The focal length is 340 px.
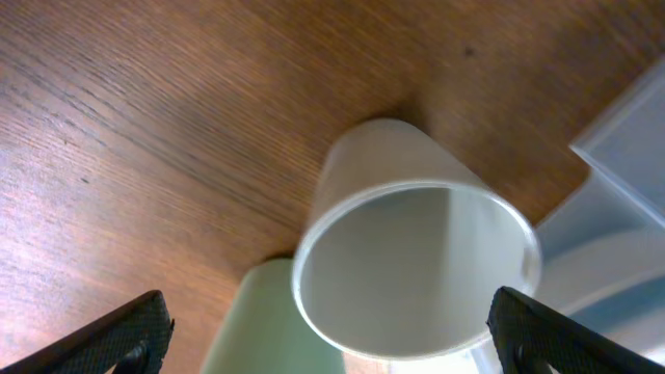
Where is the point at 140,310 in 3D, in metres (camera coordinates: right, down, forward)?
(-0.047, 0.030, 0.082)

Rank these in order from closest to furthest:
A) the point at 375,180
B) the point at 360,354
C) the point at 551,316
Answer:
the point at 551,316
the point at 375,180
the point at 360,354

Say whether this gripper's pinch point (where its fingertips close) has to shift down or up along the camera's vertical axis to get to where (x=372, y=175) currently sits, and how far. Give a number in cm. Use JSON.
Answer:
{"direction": "up", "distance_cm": 3.7}

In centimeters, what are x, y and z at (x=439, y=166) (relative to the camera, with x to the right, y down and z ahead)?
(3.2, -0.6, 10.1)

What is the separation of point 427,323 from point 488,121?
0.337 feet

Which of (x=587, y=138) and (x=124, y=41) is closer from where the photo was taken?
(x=124, y=41)

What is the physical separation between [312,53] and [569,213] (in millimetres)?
167

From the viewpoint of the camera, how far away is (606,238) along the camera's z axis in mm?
179

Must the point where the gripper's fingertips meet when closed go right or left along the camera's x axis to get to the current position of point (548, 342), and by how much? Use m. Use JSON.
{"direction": "right", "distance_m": 0.047}

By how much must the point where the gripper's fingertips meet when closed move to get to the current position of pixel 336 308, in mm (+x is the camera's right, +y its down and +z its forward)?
(2, 11, 30)

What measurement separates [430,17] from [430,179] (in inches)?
3.64

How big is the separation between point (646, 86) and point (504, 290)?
14.6cm

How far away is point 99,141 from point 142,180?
28 millimetres

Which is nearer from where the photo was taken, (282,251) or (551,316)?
(551,316)

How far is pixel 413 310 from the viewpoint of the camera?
0.135 metres

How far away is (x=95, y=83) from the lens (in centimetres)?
15.7

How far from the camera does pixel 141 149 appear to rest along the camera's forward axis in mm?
174

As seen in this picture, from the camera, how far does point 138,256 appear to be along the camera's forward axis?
0.210m

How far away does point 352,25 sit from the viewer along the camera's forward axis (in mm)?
146

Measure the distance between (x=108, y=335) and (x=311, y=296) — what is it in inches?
2.42

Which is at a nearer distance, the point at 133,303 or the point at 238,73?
the point at 133,303

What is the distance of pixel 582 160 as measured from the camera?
0.179 metres

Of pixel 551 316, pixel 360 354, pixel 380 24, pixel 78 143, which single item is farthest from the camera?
pixel 78 143

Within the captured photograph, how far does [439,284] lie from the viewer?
140 mm

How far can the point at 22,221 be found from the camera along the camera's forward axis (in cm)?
19.6

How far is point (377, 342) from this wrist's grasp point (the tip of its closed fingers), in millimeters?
42

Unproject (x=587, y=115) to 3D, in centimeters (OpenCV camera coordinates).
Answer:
(12.7, -3.6, 16.7)
